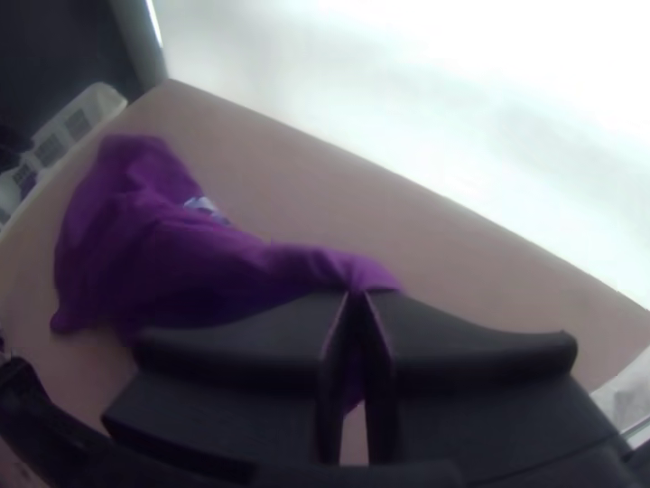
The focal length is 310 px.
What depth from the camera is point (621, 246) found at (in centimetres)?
32.3

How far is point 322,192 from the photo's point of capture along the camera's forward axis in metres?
0.382

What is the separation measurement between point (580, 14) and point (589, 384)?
0.404 metres

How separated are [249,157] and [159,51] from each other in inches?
33.38

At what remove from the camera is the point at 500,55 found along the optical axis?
278 mm

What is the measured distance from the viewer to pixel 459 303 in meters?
0.294

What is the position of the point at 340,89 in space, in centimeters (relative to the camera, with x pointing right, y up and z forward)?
(2.3, 26.7, 49.4)

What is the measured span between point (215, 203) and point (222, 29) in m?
0.467

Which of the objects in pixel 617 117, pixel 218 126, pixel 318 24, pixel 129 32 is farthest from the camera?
pixel 129 32

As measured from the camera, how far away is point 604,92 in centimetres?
21.3

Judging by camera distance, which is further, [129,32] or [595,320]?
[129,32]

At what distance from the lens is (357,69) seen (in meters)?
0.436

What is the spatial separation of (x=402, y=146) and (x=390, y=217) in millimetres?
210

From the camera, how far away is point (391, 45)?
1.203 feet

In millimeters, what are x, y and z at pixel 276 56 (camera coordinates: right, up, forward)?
(-104, 362, 524)

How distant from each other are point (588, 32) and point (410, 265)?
0.337 m

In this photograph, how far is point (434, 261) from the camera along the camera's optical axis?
321 millimetres

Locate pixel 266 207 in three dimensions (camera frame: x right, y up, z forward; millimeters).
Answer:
(-72, 44, 378)

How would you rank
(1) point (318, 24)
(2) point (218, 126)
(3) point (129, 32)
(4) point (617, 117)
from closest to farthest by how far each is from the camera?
1. (4) point (617, 117)
2. (1) point (318, 24)
3. (2) point (218, 126)
4. (3) point (129, 32)

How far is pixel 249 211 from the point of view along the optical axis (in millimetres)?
378

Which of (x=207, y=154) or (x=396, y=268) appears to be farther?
(x=207, y=154)

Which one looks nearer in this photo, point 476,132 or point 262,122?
point 476,132
